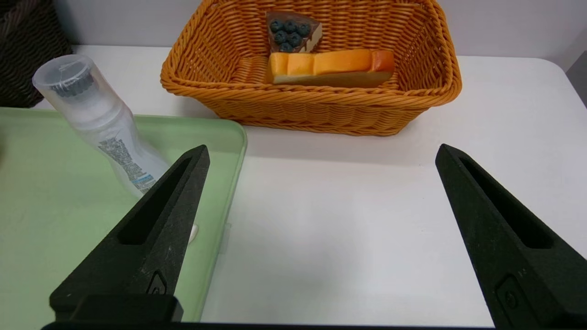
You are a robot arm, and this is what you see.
The spot at (330,143) is further than the spot at (168,208) by how much?
a. 15.7 cm b. 5.3 cm c. 9.1 cm d. 27.1 cm
d. 27.1 cm
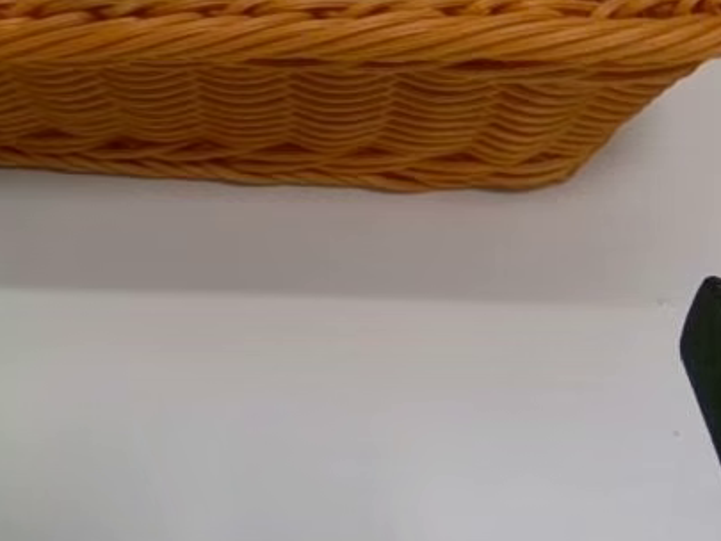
The spot at (501,381) is further than the spot at (198,50) by how much?
a. 10.4 cm b. 4.9 cm c. 2.3 cm d. 1.1 cm
b. 4.9 cm
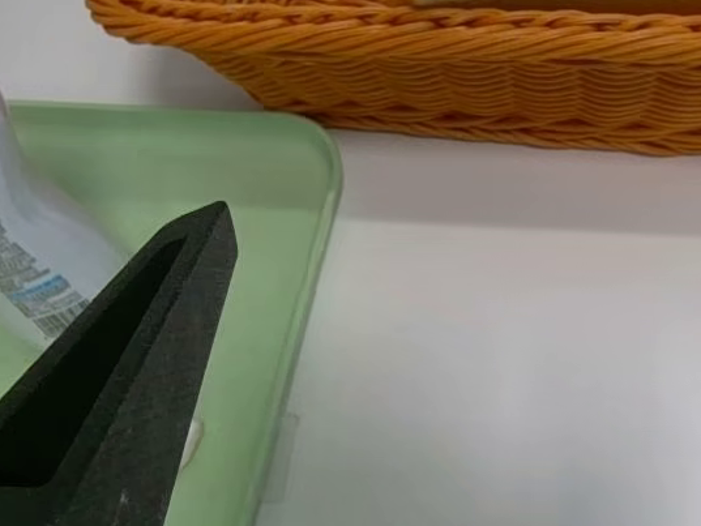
The spot at (263,266) is further than the spot at (543,448) by how much?
a. 14.0 cm b. 9.4 cm c. 6.3 cm d. 21.0 cm
c. 6.3 cm
